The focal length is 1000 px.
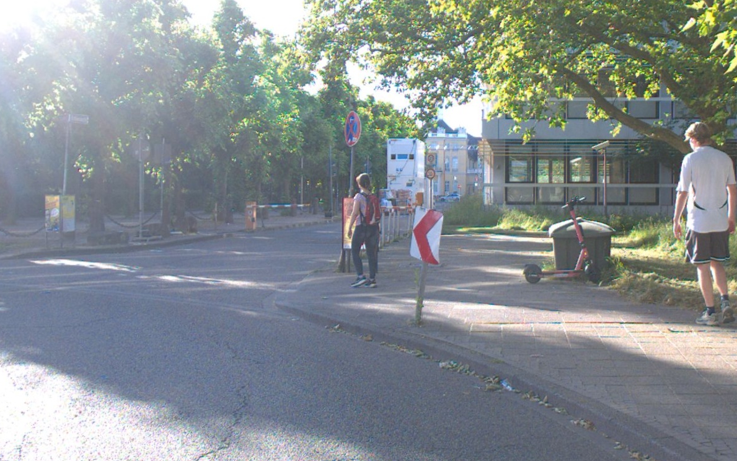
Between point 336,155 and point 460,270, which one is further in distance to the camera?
point 336,155

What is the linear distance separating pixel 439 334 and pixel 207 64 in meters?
32.3

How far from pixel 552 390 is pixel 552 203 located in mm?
38826

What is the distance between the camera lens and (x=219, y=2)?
47.1 meters

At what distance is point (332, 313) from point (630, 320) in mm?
3338

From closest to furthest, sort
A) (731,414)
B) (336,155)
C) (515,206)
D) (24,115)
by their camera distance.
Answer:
(731,414) → (24,115) → (515,206) → (336,155)

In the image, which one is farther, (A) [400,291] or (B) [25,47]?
(B) [25,47]

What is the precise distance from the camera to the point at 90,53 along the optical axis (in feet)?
92.7

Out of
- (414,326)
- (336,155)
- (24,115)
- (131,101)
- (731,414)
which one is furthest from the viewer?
(336,155)

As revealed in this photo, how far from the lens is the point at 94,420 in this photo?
6775 mm

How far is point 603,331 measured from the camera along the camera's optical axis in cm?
946

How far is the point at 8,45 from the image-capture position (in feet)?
81.3

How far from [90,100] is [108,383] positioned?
2480cm

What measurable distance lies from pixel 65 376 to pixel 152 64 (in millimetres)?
25553

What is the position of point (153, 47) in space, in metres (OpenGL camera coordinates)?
(-7.23, 5.89, -34.20)

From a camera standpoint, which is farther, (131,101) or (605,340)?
(131,101)

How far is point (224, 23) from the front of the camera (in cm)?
4629

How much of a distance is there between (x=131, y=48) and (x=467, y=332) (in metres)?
25.0

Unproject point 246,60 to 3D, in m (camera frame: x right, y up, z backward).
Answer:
(-5.58, 7.41, -46.09)

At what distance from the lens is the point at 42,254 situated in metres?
24.9

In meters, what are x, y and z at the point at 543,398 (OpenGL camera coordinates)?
(1.25, -1.13, -7.11)

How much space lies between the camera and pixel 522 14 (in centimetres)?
1699

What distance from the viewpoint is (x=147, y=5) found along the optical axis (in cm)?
3411
